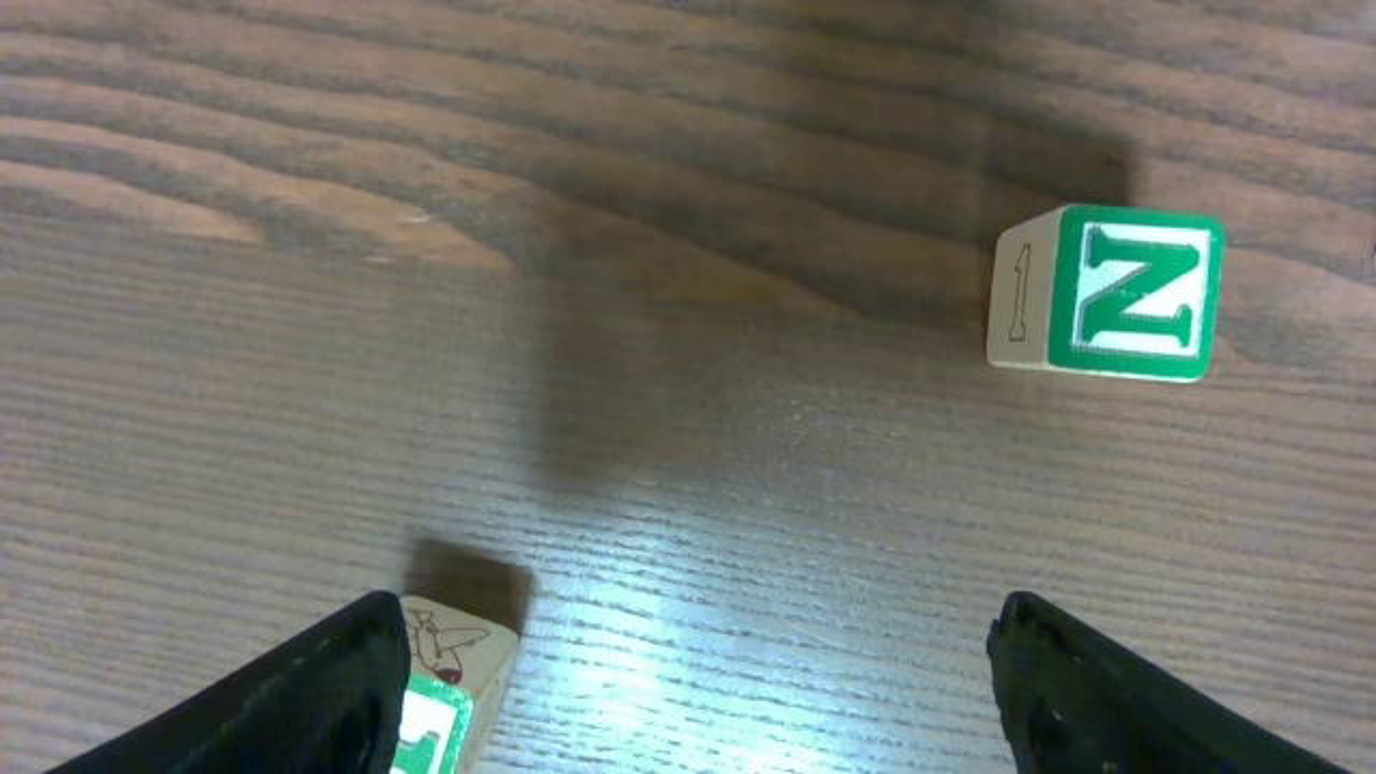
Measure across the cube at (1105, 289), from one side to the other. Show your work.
Real size ≈ 2.9 cm
Edge pixels: (1098, 372), (1113, 208)
Size in the image = √((1113 − 1098)² + (372 − 208)²) = 165 px
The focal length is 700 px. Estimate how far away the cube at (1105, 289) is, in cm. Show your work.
Depth = focal length × real size ÷ size in the image = 700 × 2.9 ÷ 165 = 12.3 cm
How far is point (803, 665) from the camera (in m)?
0.160
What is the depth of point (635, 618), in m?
0.161
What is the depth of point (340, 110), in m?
0.158
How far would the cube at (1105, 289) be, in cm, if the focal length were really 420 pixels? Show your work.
Depth = focal length × real size ÷ size in the image = 420 × 2.9 ÷ 165 = 7.4 cm
